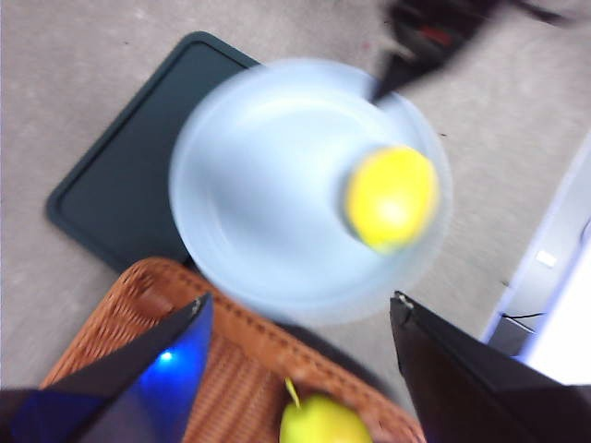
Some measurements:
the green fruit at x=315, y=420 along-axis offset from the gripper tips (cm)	13
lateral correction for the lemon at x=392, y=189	right
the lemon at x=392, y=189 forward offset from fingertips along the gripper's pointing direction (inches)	6
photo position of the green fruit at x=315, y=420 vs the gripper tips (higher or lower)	lower
